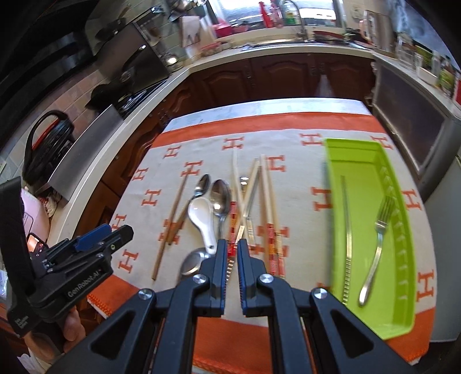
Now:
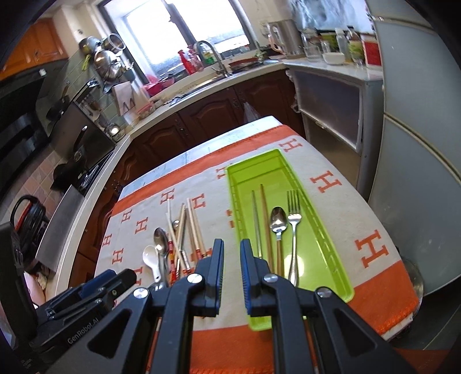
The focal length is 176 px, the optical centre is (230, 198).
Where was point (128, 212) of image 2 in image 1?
[176, 147]
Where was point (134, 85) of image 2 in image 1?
[203, 21]
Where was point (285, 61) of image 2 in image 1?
[373, 53]
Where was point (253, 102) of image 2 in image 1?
[330, 77]
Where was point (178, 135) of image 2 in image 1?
[243, 82]
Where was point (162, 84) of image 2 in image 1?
[234, 29]
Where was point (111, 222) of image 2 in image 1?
[149, 154]
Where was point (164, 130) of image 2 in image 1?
[229, 72]
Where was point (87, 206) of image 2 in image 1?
[125, 130]
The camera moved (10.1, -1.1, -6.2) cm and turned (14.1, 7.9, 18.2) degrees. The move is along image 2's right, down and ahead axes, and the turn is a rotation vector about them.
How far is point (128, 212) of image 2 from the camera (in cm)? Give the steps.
Match in image 1: (176, 147)
Lens distortion: too large to triangulate
Estimated depth ≈ 50.3 cm
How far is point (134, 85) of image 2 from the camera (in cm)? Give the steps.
Match in image 1: (203, 21)
Lens distortion: too large to triangulate
Estimated depth ≈ 108.6 cm
